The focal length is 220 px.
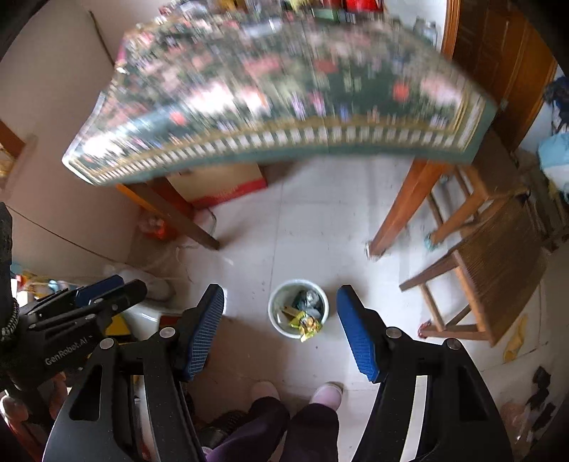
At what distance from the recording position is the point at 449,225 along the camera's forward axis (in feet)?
1.90

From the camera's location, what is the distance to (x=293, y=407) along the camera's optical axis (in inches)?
25.49

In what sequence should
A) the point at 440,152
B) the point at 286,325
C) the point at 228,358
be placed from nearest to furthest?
1. the point at 440,152
2. the point at 286,325
3. the point at 228,358

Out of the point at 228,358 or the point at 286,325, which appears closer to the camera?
the point at 286,325

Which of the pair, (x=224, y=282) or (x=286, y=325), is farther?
(x=224, y=282)

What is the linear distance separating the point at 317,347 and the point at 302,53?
83.4 centimetres

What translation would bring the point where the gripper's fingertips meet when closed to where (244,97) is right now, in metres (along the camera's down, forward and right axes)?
(-0.184, 0.070, -0.038)

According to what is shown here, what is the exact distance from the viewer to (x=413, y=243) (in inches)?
30.88

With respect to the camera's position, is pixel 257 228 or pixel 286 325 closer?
pixel 286 325

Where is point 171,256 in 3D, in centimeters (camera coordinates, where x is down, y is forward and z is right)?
(10.7, 98.6, -52.4)

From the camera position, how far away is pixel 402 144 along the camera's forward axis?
0.744ft

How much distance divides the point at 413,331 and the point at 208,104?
91.3 cm

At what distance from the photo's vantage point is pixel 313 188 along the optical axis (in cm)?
96.7

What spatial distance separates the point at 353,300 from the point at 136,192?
1.894 feet

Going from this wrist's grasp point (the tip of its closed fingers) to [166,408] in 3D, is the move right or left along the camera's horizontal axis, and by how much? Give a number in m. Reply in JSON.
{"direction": "left", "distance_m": 0.033}

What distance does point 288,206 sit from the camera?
0.96 meters

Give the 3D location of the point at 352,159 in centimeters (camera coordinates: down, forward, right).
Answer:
(-37.0, 98.5, 36.3)

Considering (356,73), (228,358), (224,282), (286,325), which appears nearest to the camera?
(356,73)

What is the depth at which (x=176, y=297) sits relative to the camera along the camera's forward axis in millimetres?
906

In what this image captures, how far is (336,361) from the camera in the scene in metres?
0.69

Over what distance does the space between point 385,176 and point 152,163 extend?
3.115ft

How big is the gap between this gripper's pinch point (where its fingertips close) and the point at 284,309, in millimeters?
599

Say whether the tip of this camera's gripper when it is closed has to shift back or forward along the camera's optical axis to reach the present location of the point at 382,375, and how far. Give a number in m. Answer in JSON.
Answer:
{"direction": "back", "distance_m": 0.069}

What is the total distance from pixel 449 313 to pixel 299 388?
66.6cm

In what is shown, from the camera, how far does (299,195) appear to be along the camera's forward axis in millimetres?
967

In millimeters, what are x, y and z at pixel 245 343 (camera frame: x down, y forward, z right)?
(427, 780, -130)

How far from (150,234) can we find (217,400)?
30.75 inches
